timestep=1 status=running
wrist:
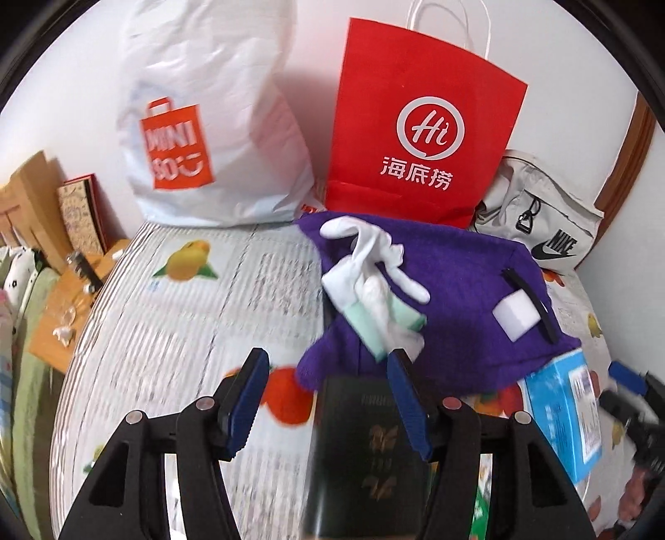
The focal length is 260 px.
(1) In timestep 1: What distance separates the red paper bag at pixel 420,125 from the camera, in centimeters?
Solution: 24.0cm
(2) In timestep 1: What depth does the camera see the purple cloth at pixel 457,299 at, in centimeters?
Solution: 28.8cm
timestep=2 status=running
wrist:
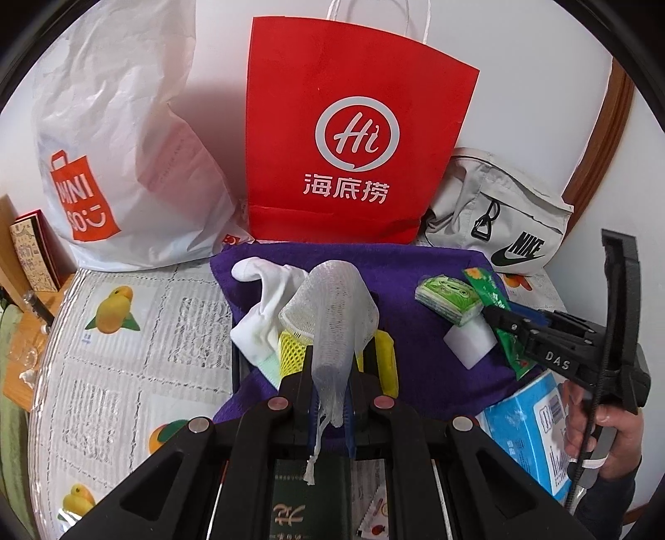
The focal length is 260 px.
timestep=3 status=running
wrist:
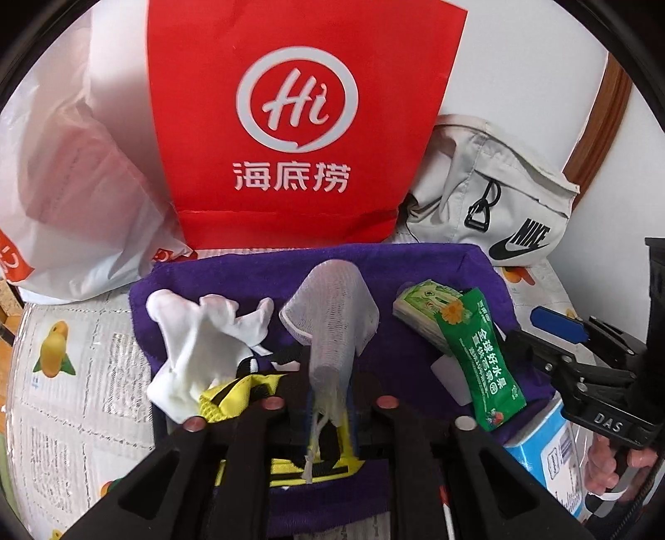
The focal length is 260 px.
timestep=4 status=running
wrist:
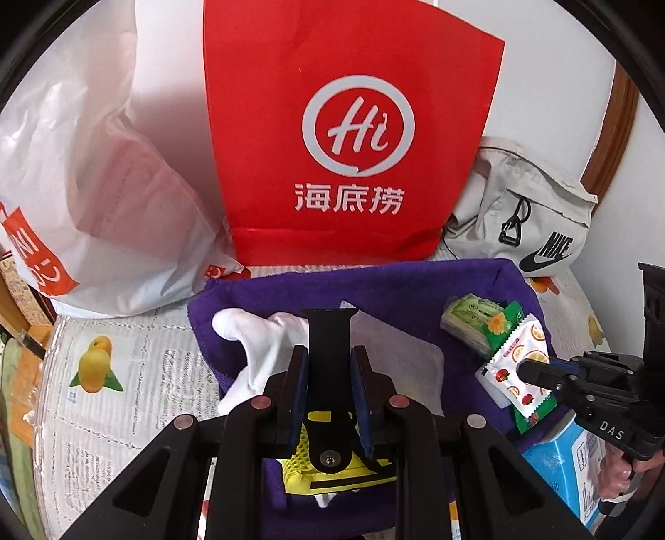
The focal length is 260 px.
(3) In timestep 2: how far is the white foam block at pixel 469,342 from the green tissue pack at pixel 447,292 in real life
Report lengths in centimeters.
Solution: 6.3cm
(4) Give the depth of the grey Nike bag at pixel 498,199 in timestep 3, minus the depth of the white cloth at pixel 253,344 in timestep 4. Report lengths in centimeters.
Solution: 9.0cm
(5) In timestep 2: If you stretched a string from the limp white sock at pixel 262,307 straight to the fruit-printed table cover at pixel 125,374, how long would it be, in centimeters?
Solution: 16.5cm
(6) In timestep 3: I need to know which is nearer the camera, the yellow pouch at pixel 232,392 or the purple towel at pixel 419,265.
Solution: The yellow pouch
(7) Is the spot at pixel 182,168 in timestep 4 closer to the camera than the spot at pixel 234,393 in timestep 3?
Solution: No
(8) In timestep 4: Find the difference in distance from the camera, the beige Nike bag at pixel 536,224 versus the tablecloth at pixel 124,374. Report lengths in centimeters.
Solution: 6.3cm
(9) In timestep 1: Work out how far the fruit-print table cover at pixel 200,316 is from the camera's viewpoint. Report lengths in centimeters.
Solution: 23.4cm
